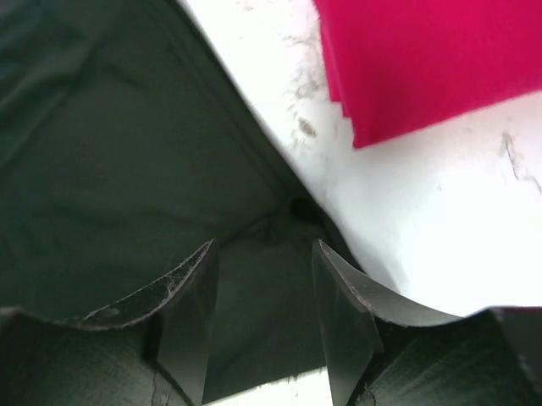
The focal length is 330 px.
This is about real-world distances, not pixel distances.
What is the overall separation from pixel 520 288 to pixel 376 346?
0.129 meters

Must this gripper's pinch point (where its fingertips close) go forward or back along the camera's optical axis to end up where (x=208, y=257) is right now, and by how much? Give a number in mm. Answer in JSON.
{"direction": "back", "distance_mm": 25}

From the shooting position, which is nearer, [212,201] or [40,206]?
[212,201]

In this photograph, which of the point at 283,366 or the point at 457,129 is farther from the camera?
the point at 283,366

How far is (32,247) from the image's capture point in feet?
0.941

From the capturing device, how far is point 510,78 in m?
0.121

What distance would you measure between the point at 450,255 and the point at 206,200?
0.139 metres

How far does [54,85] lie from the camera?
0.807 feet

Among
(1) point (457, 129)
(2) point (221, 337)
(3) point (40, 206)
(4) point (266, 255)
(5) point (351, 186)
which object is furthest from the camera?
(3) point (40, 206)

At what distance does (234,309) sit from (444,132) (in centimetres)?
15.5

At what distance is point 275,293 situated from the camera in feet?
0.645

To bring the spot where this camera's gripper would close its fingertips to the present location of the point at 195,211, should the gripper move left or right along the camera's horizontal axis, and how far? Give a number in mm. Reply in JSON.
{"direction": "left", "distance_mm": 45}

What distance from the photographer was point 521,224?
0.479ft

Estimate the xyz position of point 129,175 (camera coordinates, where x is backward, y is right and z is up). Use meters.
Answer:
(-0.231, -0.098, 0.020)

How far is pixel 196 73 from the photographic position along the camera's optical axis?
0.652 feet

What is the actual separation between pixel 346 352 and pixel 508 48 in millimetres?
119

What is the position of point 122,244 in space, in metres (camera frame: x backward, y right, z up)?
(-0.241, -0.107, -0.029)

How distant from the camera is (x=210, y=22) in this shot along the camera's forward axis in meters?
0.192

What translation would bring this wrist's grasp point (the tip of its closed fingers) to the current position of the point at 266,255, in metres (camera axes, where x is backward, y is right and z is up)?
(-0.047, 0.000, -0.009)

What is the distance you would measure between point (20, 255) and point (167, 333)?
0.299 meters

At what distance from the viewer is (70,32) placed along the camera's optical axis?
23.0 cm

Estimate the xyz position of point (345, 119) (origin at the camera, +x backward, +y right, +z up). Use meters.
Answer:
(-0.170, 0.039, 0.043)

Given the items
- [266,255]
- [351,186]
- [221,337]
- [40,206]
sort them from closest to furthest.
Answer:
1. [351,186]
2. [266,255]
3. [221,337]
4. [40,206]

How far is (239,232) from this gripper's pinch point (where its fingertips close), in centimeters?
5.4

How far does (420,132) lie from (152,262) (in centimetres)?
18.7

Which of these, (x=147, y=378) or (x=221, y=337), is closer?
(x=147, y=378)

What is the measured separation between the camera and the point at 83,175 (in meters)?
0.249
